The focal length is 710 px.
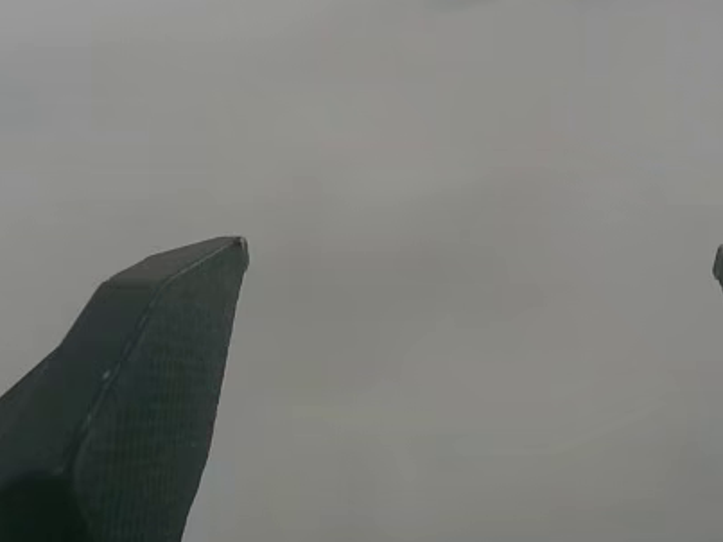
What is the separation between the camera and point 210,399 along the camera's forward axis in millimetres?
91

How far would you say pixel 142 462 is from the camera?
7.1 centimetres

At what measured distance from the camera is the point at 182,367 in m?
0.080

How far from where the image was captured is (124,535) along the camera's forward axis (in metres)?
0.068

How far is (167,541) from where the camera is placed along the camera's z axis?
0.257ft

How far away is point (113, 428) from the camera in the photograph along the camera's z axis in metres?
0.065

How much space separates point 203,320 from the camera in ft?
0.286

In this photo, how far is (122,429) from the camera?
0.067 m

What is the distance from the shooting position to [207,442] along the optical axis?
9.1 cm
